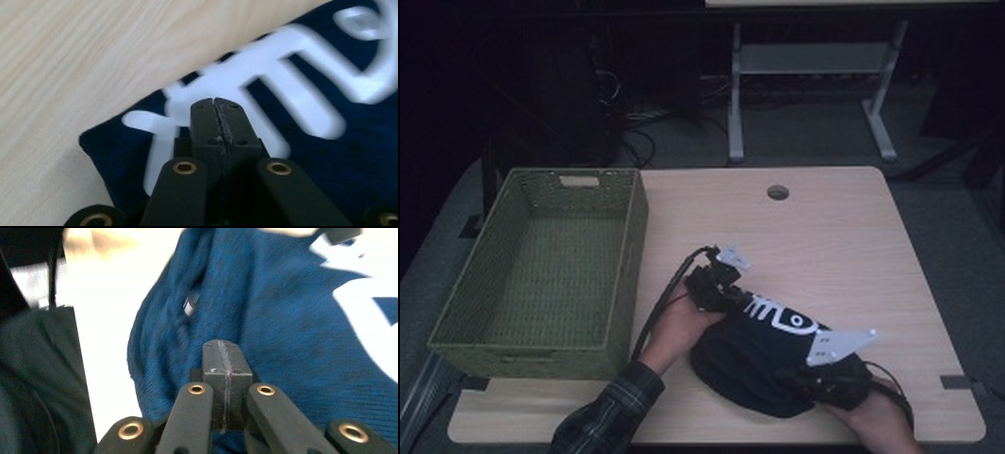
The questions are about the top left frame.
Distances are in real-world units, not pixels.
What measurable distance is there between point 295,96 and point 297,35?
44 mm

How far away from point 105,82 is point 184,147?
8.5 cm

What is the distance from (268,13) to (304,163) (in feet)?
0.378

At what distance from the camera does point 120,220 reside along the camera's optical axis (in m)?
0.058

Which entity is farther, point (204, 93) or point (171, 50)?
point (171, 50)

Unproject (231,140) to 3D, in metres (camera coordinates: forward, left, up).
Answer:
(0.084, -0.009, -0.008)

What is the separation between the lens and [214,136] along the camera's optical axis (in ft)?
0.282

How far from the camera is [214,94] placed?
140 mm

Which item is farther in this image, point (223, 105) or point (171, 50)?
point (171, 50)

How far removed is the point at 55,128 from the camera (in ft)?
0.471

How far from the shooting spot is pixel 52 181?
135mm

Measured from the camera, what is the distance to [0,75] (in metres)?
0.149

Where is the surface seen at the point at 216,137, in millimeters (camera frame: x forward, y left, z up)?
(85, -5, -7)

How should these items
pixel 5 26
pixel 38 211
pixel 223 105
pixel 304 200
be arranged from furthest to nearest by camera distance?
1. pixel 5 26
2. pixel 38 211
3. pixel 223 105
4. pixel 304 200

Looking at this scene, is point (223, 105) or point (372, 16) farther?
point (372, 16)

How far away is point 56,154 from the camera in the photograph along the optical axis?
0.458 ft

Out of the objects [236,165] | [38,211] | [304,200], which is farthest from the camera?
[38,211]

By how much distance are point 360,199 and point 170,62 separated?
11.5 cm

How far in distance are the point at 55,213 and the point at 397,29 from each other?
0.211m

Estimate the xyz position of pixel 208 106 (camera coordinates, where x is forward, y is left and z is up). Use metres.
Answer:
(0.109, -0.003, 0.003)

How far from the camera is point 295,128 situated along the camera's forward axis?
0.423ft

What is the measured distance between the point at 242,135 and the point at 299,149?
0.048 metres

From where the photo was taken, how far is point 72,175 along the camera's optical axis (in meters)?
0.138
